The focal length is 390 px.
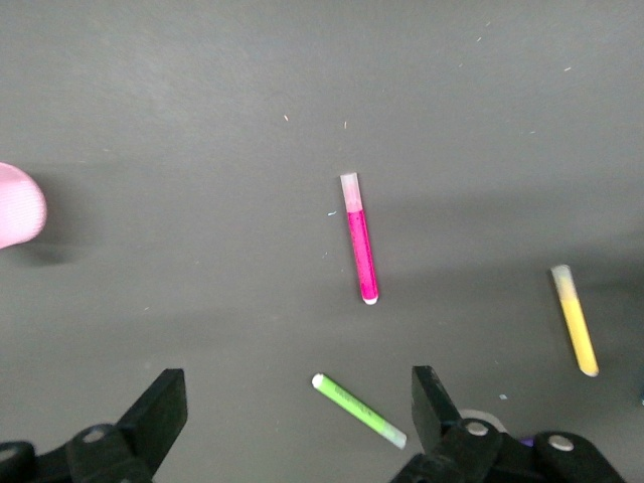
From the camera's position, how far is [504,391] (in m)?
0.43

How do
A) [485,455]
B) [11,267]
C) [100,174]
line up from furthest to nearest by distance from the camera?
[11,267]
[100,174]
[485,455]

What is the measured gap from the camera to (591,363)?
413 millimetres

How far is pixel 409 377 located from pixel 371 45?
337 millimetres

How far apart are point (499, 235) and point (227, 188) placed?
27.0cm

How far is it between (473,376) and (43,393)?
1.593 ft

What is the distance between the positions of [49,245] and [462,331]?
43.5 centimetres

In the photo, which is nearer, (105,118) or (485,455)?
(485,455)

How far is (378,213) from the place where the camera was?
38.0cm

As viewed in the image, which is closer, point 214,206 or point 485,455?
point 485,455

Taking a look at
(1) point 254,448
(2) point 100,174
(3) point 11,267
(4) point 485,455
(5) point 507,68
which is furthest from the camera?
(1) point 254,448

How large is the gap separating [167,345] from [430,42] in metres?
0.40

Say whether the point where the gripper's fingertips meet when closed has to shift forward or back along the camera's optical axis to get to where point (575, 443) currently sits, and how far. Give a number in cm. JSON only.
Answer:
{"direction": "back", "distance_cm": 7.0}

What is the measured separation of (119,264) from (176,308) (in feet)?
0.24

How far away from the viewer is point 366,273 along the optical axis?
38.6 cm

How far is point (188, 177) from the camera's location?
37.2 cm

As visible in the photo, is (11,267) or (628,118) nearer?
(628,118)

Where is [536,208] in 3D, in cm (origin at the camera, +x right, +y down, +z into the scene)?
(20.6, -3.6, 37.7)

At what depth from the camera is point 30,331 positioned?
419 mm

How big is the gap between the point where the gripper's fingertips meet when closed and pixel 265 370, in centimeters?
28.1

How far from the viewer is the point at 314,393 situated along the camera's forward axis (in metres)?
0.44

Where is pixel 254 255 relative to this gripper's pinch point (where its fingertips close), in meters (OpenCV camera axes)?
(-0.061, -0.053, 0.228)

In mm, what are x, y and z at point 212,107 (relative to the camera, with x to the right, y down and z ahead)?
(-102, -126, 354)

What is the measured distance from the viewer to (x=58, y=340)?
422mm

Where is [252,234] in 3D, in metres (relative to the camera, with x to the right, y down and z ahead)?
(-0.072, -0.011, 0.387)

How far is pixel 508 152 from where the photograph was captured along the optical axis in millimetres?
362

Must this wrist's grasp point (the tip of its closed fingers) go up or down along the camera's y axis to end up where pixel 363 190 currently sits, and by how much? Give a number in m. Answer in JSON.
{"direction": "up", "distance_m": 0.115}
